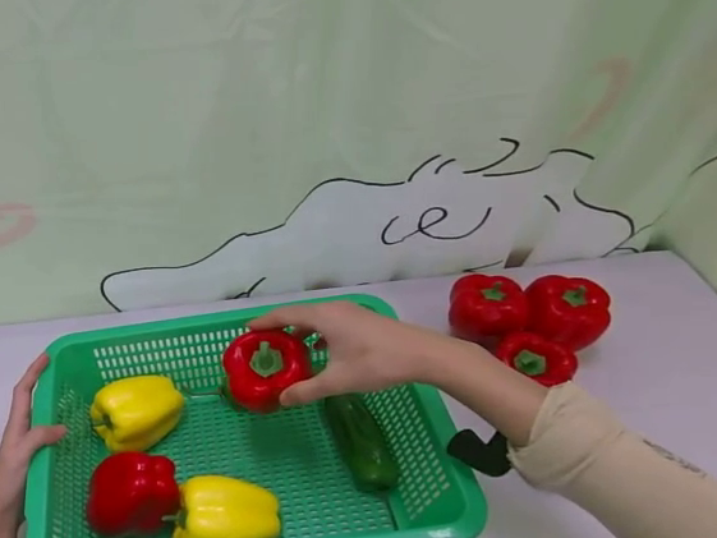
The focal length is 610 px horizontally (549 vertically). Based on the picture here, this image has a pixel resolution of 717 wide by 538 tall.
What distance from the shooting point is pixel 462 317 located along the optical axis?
671 mm

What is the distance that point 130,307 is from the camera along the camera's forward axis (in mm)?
721

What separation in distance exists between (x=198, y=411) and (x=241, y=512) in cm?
15.4

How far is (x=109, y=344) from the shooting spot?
57.4cm

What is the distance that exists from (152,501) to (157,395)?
0.126 meters

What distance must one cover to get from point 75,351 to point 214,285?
0.690 ft

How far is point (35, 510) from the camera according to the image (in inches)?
16.85

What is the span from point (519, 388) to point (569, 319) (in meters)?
0.268

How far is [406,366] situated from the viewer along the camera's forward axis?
428 millimetres

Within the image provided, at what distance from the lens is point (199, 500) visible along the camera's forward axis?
482 mm

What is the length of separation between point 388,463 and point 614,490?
0.738 feet

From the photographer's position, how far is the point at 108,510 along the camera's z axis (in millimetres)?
464

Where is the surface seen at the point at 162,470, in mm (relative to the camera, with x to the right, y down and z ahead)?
(-160, 188, 486)

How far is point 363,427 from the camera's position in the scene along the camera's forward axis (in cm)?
59.9

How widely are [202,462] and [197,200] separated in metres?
0.286

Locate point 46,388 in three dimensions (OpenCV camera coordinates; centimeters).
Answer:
(-28.4, 12.3, 51.3)

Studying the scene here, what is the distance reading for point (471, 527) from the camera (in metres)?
0.469

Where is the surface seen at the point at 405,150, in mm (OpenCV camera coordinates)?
(40, -123, 619)
